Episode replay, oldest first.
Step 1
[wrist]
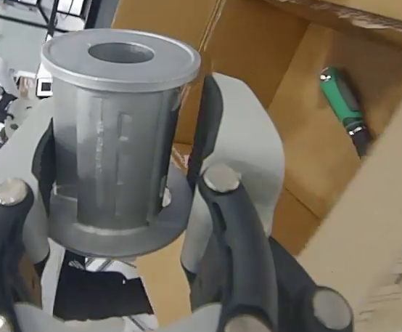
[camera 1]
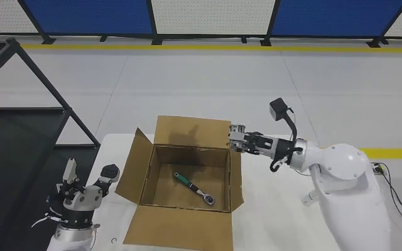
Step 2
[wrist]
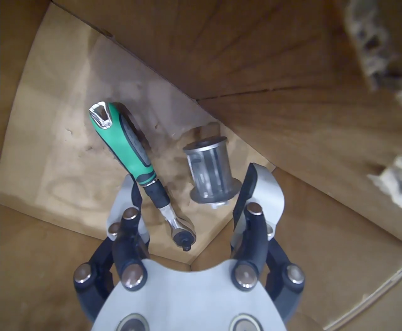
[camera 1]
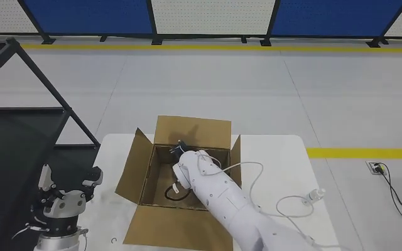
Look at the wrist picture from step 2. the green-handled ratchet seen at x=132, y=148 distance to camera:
14.2 cm.
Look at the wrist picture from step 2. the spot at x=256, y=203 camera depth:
8.6 cm.
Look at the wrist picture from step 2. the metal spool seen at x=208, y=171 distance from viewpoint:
13.6 cm.
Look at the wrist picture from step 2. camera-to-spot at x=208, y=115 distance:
16.8 cm.
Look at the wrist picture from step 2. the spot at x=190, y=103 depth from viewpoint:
15.9 cm.
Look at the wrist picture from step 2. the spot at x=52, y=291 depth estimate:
13.6 cm.
